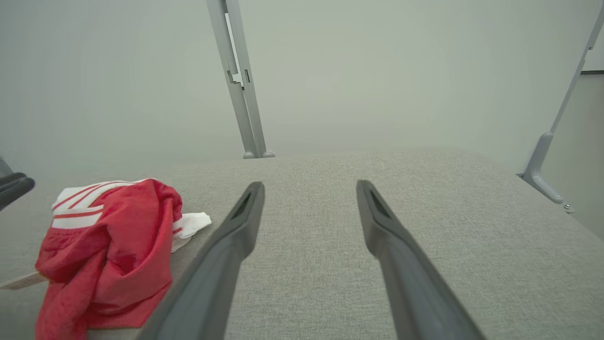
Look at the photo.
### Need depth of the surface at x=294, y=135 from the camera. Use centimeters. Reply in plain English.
From where the picture was taken, the surface at x=294, y=135 is about 75.1 cm away.

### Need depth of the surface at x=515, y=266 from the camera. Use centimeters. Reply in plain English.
From where the picture was taken, the surface at x=515, y=266 is about 22.5 cm away.

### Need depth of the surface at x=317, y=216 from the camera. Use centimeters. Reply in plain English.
From where the picture was taken, the surface at x=317, y=216 is about 30.2 cm away.

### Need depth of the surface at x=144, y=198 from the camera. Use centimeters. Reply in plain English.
From where the picture was taken, the surface at x=144, y=198 is about 22.1 cm away.

